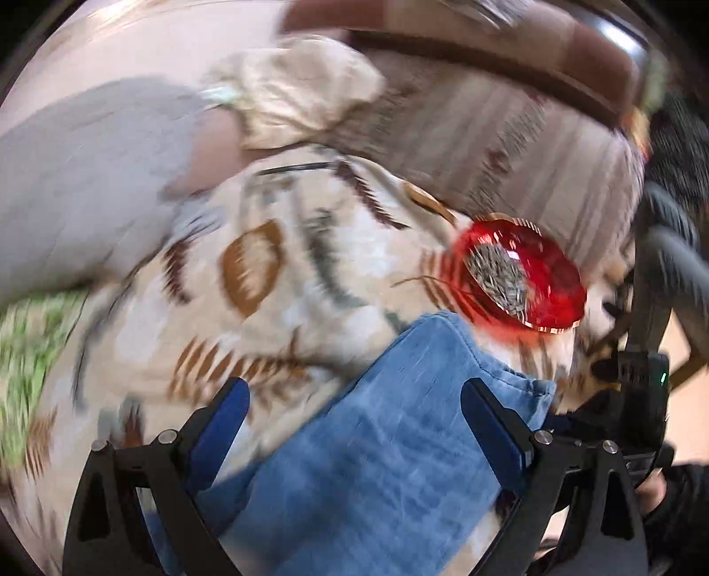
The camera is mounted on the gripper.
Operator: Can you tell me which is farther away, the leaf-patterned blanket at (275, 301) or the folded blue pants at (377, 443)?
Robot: leaf-patterned blanket
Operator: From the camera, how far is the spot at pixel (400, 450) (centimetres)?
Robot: 18.5
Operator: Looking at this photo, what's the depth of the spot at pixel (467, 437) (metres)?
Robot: 0.192
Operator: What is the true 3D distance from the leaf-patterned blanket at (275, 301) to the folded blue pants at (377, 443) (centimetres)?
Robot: 18.6
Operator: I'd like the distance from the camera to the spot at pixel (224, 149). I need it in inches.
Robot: 18.1
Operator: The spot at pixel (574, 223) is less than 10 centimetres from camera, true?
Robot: No
